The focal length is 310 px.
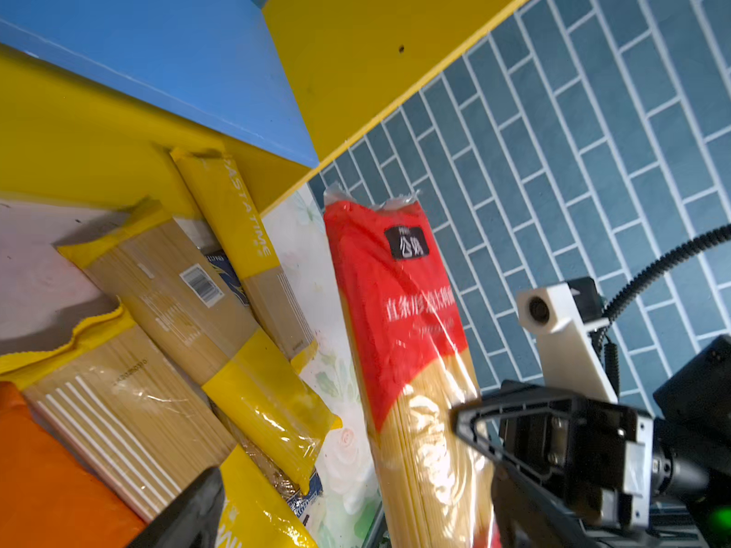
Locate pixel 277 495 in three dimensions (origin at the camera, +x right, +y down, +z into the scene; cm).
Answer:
(-8.3, 19.4, 27.2)

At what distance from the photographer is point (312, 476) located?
326mm

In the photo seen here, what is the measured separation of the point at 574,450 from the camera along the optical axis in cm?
18.5

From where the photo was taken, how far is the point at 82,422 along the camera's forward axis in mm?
194

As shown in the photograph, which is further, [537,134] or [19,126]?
[537,134]

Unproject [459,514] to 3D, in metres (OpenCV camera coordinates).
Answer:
(0.054, 0.129, 0.168)

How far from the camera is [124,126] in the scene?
0.329 m

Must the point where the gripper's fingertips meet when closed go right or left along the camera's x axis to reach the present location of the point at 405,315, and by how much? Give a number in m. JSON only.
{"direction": "right", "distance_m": 0.028}

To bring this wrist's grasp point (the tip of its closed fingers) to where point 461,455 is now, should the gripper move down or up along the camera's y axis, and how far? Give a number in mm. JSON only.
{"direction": "down", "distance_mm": 44}

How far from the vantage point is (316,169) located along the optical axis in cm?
38.5

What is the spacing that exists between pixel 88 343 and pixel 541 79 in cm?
64.8

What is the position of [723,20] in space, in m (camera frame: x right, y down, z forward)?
(0.445, -0.293, 0.429)

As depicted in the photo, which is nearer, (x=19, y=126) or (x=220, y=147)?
(x=19, y=126)

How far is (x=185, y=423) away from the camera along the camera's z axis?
242 millimetres

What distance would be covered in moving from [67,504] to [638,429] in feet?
1.083

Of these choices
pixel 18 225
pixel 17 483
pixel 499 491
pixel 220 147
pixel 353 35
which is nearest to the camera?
pixel 499 491

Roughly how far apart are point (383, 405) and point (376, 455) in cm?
3.1

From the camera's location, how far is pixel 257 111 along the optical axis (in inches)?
12.09

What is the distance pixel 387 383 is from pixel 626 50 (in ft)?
1.888

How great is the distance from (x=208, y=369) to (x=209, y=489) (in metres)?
0.210

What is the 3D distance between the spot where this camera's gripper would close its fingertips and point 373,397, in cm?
8.5

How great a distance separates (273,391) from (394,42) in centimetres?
34.7

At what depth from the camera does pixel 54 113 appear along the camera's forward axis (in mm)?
278

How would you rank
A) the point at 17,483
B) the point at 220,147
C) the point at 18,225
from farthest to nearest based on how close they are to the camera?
the point at 220,147 → the point at 18,225 → the point at 17,483

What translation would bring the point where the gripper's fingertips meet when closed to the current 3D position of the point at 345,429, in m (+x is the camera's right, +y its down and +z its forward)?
(-0.026, 0.159, 0.350)

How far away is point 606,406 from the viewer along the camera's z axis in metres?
0.184

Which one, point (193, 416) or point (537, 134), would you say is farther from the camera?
point (537, 134)
